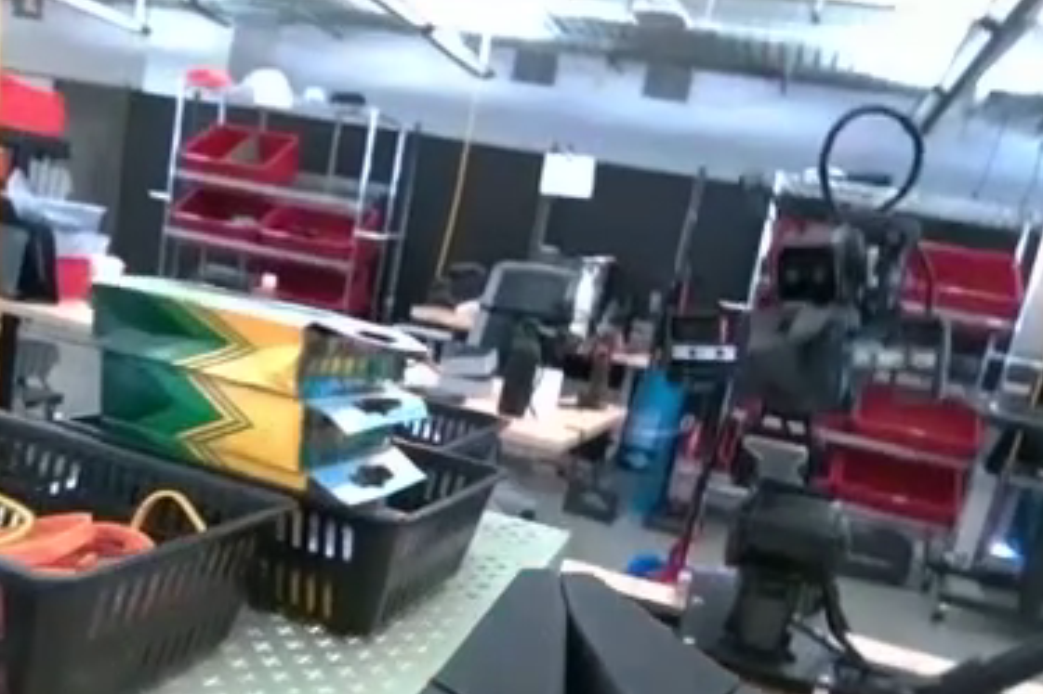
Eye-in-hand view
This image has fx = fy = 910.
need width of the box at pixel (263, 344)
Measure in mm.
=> 34 mm
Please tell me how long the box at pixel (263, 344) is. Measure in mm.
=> 124 mm
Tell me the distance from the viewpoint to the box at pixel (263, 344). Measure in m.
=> 0.328 m
